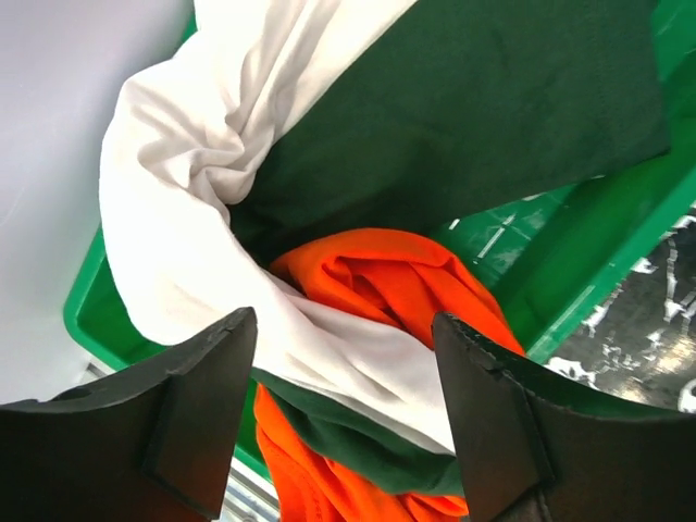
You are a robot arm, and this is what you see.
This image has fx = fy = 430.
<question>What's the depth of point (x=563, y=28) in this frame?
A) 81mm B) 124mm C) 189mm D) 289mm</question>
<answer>C) 189mm</answer>
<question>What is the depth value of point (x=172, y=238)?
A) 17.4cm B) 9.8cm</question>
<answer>A) 17.4cm</answer>
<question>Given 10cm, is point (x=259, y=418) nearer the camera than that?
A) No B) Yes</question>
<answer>A) No</answer>
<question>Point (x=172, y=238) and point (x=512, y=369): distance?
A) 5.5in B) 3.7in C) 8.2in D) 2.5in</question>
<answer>A) 5.5in</answer>
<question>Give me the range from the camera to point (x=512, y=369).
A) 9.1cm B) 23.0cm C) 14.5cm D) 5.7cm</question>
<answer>A) 9.1cm</answer>
